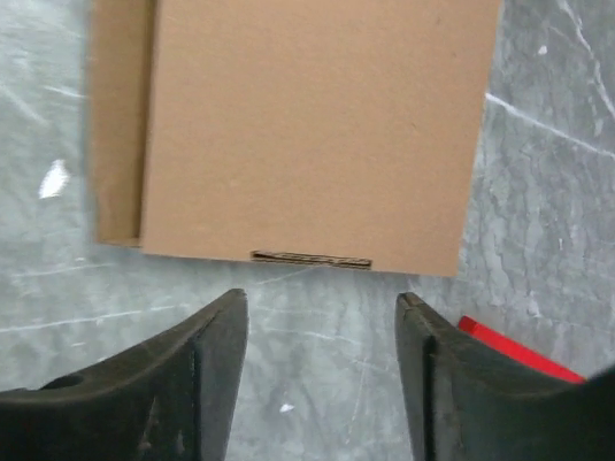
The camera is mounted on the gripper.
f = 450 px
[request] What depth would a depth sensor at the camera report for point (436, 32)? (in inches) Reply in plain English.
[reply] It's roughly 7.1 in from the lens.
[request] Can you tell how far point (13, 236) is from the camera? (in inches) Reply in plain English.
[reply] About 7.5 in.
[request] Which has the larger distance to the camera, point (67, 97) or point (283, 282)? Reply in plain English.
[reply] Point (283, 282), it's more distant.
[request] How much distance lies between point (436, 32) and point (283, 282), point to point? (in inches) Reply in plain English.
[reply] ~5.0 in
